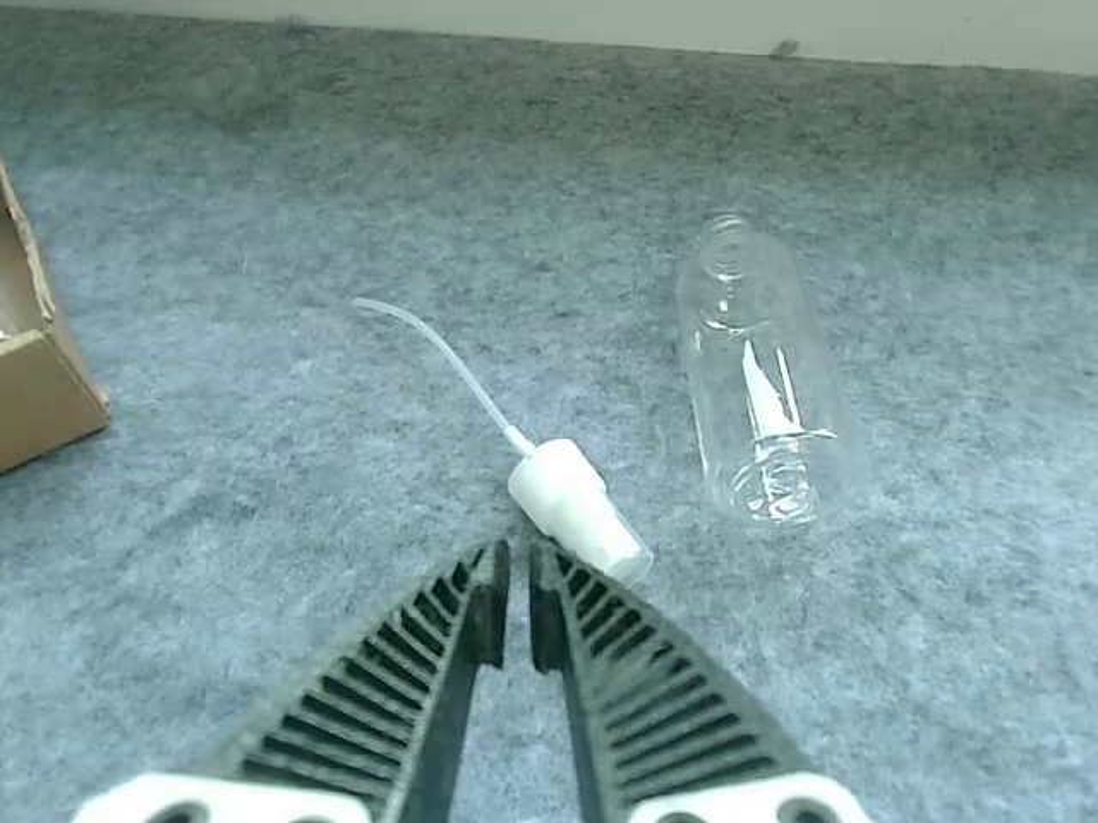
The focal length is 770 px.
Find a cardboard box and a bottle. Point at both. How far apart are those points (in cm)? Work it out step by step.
Cardboard box: pixel (52, 402), depth ~ 22.8 cm
Bottle: pixel (783, 462), depth ~ 23.2 cm
Gap across the image ~ 21.7 cm
Depth gap = 23.2 - 22.8 = 0.4 cm
Straight-line distance = sqrt(gap across the image**2 + depth gap**2) = sqrt(21.7**2 + 0.4**2) = 21.7 cm
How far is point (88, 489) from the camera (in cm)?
23.1
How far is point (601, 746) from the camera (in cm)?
8.4
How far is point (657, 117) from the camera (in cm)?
35.8
